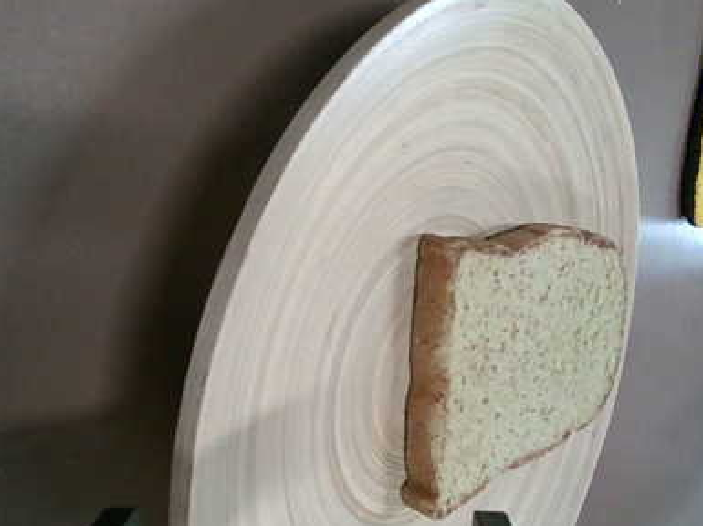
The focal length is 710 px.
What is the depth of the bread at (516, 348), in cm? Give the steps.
True span ≈ 11.2 cm
Opposite edges: (510, 469), (524, 226)
Apparent span = √((524 - 510)² + (469 - 226)²) = 243 px
Depth = focal length · true span / apparent span = 710 · 11.2 / 243 = 32.7 cm
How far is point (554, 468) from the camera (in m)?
0.380
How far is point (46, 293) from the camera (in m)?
0.179
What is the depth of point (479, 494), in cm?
34.3
